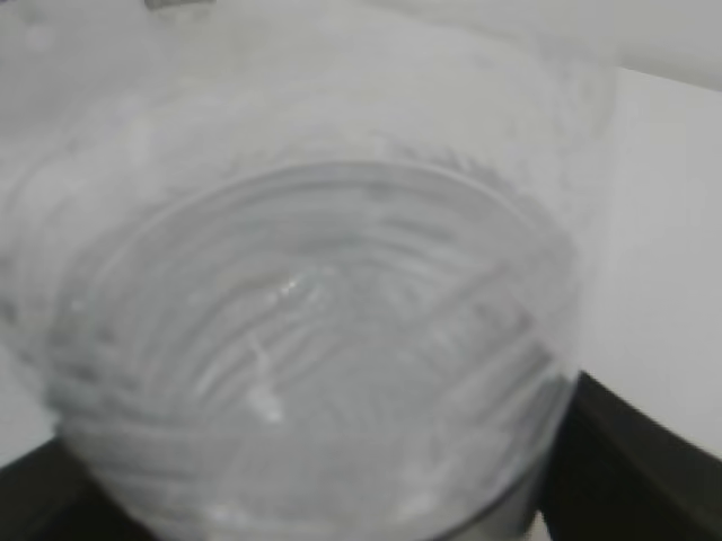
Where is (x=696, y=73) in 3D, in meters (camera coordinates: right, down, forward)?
(0.229, -0.121, 0.383)

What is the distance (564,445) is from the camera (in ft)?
0.270

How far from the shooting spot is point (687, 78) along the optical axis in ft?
1.278

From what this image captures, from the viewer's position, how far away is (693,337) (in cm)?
22.0

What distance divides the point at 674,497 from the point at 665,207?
0.249 m

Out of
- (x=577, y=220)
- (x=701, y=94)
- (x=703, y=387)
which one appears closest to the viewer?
(x=703, y=387)

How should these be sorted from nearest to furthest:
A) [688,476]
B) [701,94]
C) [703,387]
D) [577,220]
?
[688,476], [703,387], [577,220], [701,94]

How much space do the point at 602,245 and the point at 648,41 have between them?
0.700 feet

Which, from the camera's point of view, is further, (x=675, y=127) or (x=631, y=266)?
(x=675, y=127)

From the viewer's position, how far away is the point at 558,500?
8.0 cm

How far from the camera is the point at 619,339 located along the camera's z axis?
0.223m

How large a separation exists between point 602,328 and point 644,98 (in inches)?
8.13

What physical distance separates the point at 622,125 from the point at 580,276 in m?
0.140

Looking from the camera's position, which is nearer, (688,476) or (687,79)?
(688,476)

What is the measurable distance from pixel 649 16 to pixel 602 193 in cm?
17.5

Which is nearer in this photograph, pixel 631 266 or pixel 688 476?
pixel 688 476

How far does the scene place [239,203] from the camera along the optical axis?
0.304 metres

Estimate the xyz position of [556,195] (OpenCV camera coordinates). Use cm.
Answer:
(10.4, -2.9, 29.8)

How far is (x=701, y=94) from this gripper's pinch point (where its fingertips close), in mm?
350

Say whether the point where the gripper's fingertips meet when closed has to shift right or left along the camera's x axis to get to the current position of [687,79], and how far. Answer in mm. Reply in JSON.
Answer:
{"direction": "right", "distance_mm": 227}

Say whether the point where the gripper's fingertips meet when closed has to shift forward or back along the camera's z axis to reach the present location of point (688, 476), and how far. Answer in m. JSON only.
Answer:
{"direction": "back", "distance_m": 0.051}

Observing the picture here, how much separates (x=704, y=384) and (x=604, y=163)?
0.148 metres

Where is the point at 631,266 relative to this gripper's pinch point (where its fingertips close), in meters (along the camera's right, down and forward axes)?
(0.123, -0.018, 0.132)

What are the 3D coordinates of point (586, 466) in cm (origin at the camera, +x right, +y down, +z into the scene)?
(3.0, 2.9, 7.6)

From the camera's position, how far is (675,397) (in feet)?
0.662

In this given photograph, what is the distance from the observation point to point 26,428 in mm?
218

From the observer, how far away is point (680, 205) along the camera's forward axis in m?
0.281
